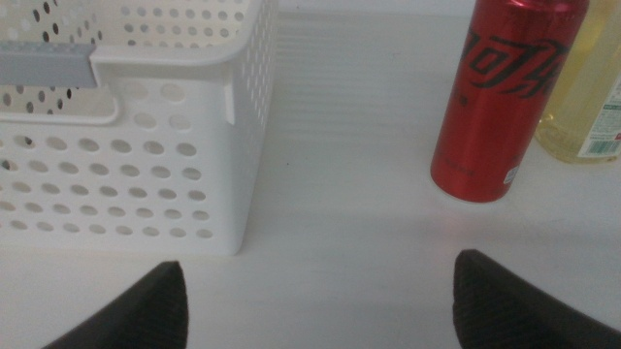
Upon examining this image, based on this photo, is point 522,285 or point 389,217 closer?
point 522,285

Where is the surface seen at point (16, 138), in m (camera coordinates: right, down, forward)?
(-0.137, -0.017, 0.207)

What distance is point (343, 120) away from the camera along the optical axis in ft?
1.295

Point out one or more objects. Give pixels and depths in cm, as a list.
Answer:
- yellow bottle [587, 102]: 32.1 cm
- bin [146, 145]: 20.7 cm
- can [503, 92]: 24.5 cm

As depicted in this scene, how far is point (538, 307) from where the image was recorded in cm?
8.5

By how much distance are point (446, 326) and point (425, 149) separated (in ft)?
0.535

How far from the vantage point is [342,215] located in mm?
301

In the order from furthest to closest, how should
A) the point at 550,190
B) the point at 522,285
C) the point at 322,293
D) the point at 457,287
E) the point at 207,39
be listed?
the point at 207,39 > the point at 550,190 > the point at 322,293 > the point at 457,287 > the point at 522,285

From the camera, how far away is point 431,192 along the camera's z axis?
1.062ft

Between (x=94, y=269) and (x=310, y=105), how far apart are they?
232 millimetres

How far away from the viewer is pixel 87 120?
0.643ft

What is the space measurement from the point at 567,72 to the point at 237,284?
0.933 feet

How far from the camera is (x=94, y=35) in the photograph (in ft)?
1.309

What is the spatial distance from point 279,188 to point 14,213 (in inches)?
6.37

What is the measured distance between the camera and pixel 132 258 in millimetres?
270

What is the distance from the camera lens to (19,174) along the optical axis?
22.2 cm

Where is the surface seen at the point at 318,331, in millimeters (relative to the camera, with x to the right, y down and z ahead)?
(5, 84, 235)

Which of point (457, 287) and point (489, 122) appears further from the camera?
point (489, 122)
